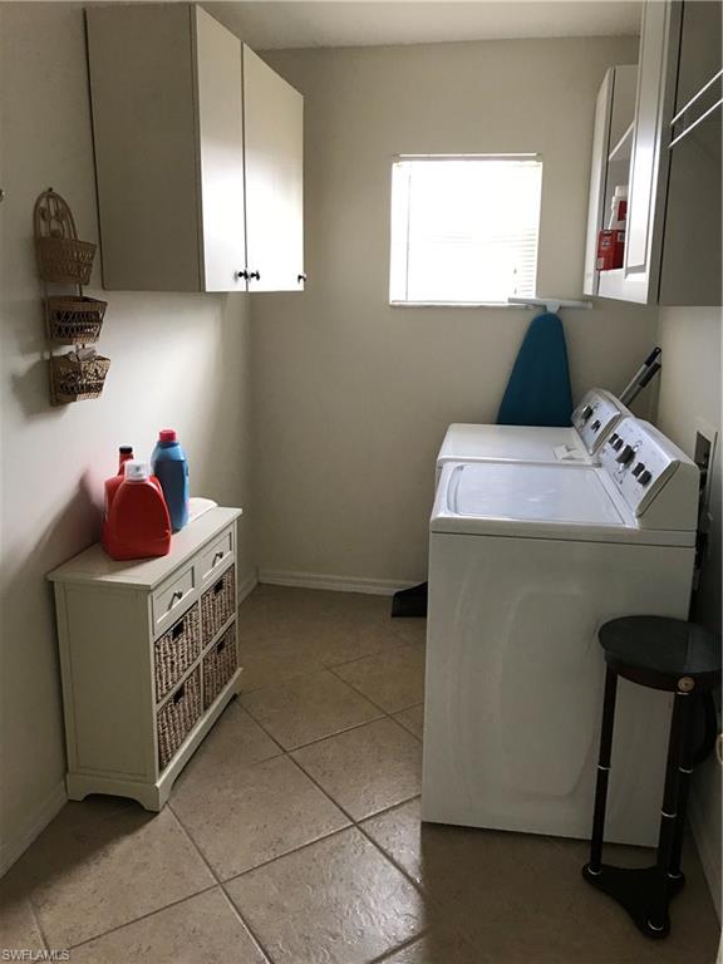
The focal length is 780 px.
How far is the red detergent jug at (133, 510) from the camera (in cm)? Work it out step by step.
Endpoints: (132, 459), (132, 560)
Real span: about 30.1 cm
Span in pixels = 560 - 459 = 101 px
Depth = focal length * real span / span in pixels = 780 * 30.1 / 101 = 232.5 cm
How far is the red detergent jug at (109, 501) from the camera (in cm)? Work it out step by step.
Endpoints: (131, 446), (103, 541)
Real span: about 30.7 cm
Span in pixels = sqrt((131 - 103)^2 + (541 - 446)^2) = 99 px
Depth = focal length * real span / span in pixels = 780 * 30.7 / 99 = 241.9 cm
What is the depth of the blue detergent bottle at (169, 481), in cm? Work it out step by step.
Endpoints: (159, 434), (187, 521)
Real span: about 29.9 cm
Span in pixels = sqrt((187 - 159)^2 + (521 - 434)^2) = 91 px
Depth = focal length * real span / span in pixels = 780 * 29.9 / 91 = 256.3 cm
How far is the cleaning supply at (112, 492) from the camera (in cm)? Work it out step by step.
Endpoints: (132, 447), (103, 542)
Real span: about 30.8 cm
Span in pixels = sqrt((132 - 103)^2 + (542 - 447)^2) = 99 px
Depth = focal length * real span / span in pixels = 780 * 30.8 / 99 = 242.7 cm
